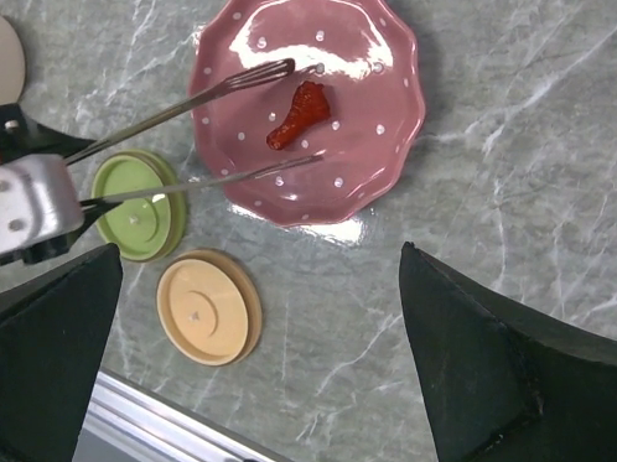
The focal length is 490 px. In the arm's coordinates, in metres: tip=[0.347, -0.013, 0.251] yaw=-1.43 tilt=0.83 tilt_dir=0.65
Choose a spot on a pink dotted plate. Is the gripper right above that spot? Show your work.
Pink dotted plate: pixel (307, 13)
Going straight down, the gripper lands at: (424, 171)
Offset right in the image: about -0.089 m
Offset up in the image: about 0.117 m
Image right, in the arm's axes = (cos(yaw), sin(yaw)) = (cos(-1.43), sin(-1.43)) = (0.140, -0.990)
Image up, in the arm's axes = (-sin(yaw), cos(yaw)) = (0.990, 0.140)
Move = offset right * image right + offset up * image up = -0.089 * (0.140, -0.990) + 0.117 * (0.990, 0.140) = (0.103, 0.104) m
Goal = tip + move = (0.347, -0.013) + (0.103, 0.104) = (0.450, 0.091) m
Length of the move = sqrt(0.103^2 + 0.104^2) = 0.146 m
Lined up (within 0.02 m)? 0.146 >= 0.02, so no
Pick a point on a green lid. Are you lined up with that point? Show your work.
Green lid: pixel (145, 226)
Going straight down, the gripper lands at: (424, 171)
Offset right in the image: about -0.261 m
Offset up in the image: about -0.067 m
Image right, in the arm's axes = (cos(yaw), sin(yaw)) = (cos(-1.43), sin(-1.43)) = (0.140, -0.990)
Image up, in the arm's axes = (-sin(yaw), cos(yaw)) = (0.990, 0.140)
Move = offset right * image right + offset up * image up = -0.261 * (0.140, -0.990) + (-0.067) * (0.990, 0.140) = (-0.103, 0.249) m
Goal = tip + move = (0.347, -0.013) + (-0.103, 0.249) = (0.244, 0.236) m
Length of the move = sqrt((-0.103)^2 + 0.249^2) = 0.269 m
Lined up (within 0.02 m)? 0.269 >= 0.02, so no
